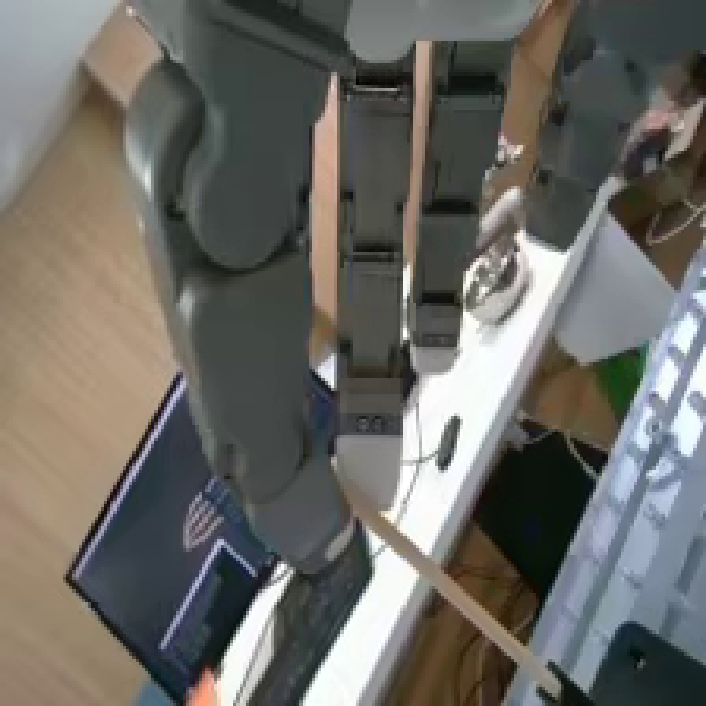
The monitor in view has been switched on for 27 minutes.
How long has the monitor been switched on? It has been switched on for 27 minutes.
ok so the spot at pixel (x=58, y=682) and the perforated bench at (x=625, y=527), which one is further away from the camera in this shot The spot at pixel (x=58, y=682) is farther.
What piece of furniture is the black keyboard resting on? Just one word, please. Desk
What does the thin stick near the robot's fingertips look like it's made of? It looks like it's made of wood.
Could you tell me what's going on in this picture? A dark grey robotic hand reaches down into view, with a thin, light-coloured stick at its fingertips. Behind it is a white desk with a monitor, a keyboard and a few other things on it. A wooden floor and a pale slotted surface can be seen around the desk.
